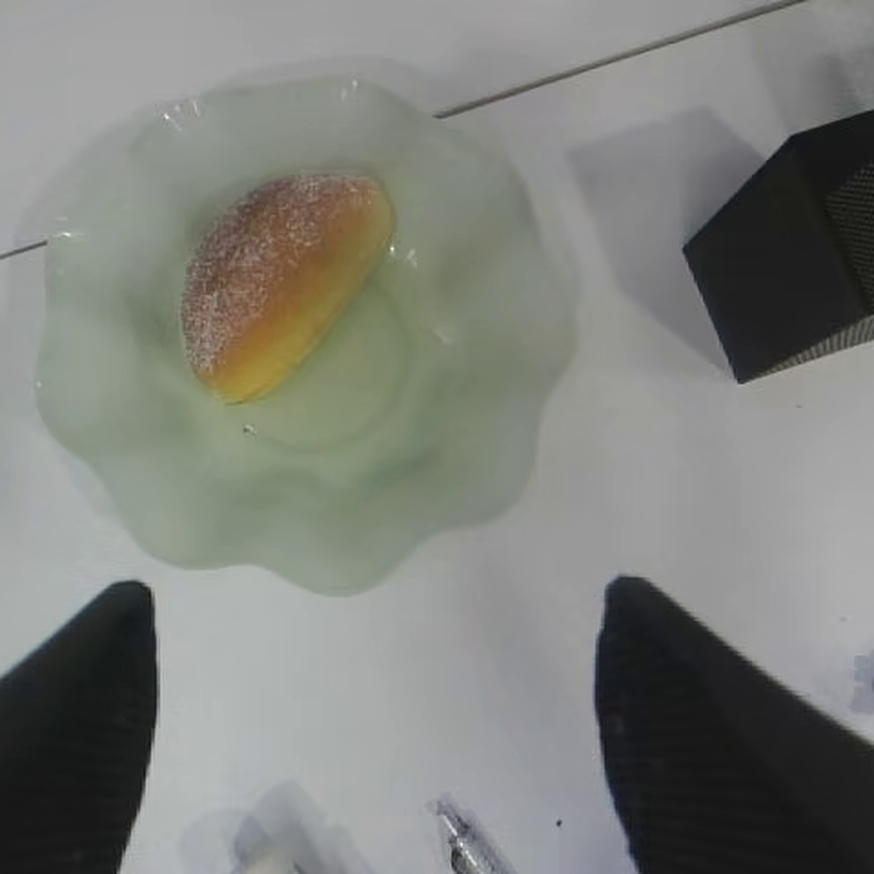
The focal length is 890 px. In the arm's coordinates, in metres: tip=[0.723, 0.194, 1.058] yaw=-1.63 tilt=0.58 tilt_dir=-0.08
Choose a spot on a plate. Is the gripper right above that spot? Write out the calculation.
Plate: at (397, 437)
Going straight down, the gripper lands at: (354, 611)
Offset right in the image ≈ 0.018 m
Offset up in the image ≈ 0.078 m
Image right, in the arm's axes = (cos(yaw), sin(yaw)) = (cos(-1.63), sin(-1.63)) = (-0.059, -0.998)
Image up, in the arm's axes = (-sin(yaw), cos(yaw)) = (0.998, -0.059)
Move = offset right × image right + offset up × image up = 0.018 × (-0.059, -0.998) + 0.078 × (0.998, -0.059) = (0.077, -0.023) m
Goal = tip + move = (0.723, 0.194) + (0.077, -0.023) = (0.800, 0.171) m
Distance to move = √(0.077² + (-0.023)²) = 0.080 m
Lined up (within 0.02 m)? 0.080 ≥ 0.02, so no
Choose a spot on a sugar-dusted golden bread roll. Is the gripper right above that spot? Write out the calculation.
Sugar-dusted golden bread roll: at (283, 263)
Going straight down, the gripper lands at: (354, 611)
Offset right in the image ≈ -0.031 m
Offset up in the image ≈ 0.137 m
Image right, in the arm's axes = (cos(yaw), sin(yaw)) = (cos(-1.63), sin(-1.63)) = (-0.059, -0.998)
Image up, in the arm's axes = (-sin(yaw), cos(yaw)) = (0.998, -0.059)
Move = offset right × image right + offset up × image up = -0.031 × (-0.059, -0.998) + 0.137 × (0.998, -0.059) = (0.139, 0.023) m
Goal = tip + move = (0.723, 0.194) + (0.139, 0.023) = (0.862, 0.217) m
Distance to move = √(0.139² + 0.023²) = 0.141 m
Lined up (within 0.02 m)? 0.141 ≥ 0.02, so no
